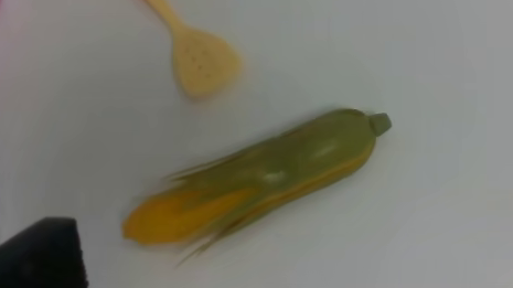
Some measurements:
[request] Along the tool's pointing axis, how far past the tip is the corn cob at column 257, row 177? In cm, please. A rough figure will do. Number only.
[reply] 31
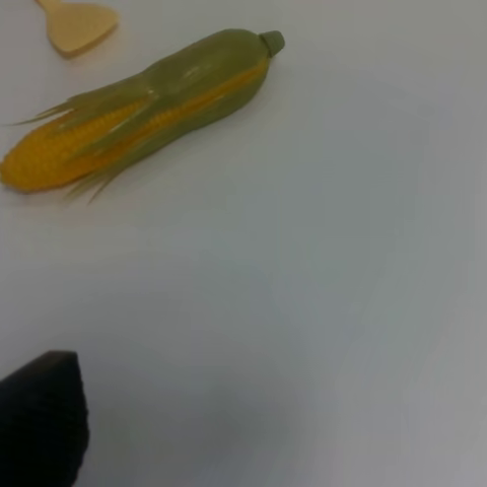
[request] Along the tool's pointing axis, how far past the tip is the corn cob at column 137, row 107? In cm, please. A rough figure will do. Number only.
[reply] 30
